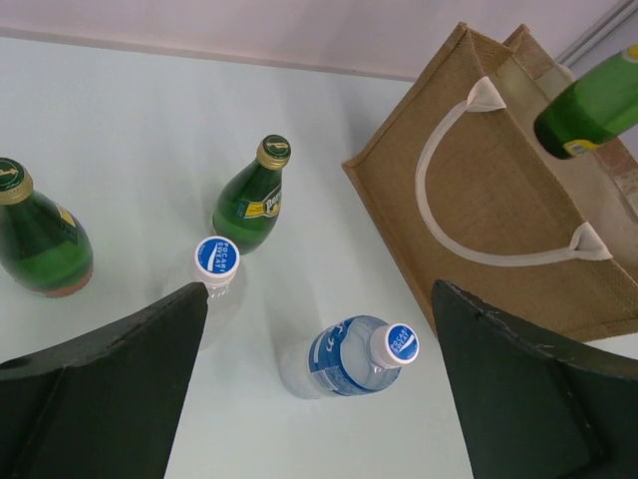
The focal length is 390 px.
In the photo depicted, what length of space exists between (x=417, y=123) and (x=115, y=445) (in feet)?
1.529

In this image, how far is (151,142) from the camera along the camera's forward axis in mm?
491

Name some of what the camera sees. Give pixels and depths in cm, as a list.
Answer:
- white loop handle [422,184]: 47.0 cm

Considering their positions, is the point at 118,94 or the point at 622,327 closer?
the point at 622,327

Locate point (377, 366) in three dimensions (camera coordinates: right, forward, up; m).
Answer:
(0.041, 0.291, -0.093)

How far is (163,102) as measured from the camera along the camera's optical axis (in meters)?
0.521

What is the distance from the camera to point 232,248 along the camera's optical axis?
0.849 feet

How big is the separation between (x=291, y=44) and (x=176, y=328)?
61.4cm

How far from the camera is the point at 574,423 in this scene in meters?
0.066

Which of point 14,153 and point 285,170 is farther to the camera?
point 285,170

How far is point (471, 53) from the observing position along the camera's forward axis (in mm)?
391

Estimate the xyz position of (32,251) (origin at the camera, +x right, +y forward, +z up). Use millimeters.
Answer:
(-225, 299, -7)

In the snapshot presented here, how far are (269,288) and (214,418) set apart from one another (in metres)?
0.153

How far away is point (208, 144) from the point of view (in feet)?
1.711

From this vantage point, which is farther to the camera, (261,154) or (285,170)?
(285,170)

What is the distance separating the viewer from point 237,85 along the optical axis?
581mm

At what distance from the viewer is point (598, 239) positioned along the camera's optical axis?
1.099 feet

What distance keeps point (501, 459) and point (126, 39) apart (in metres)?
0.644
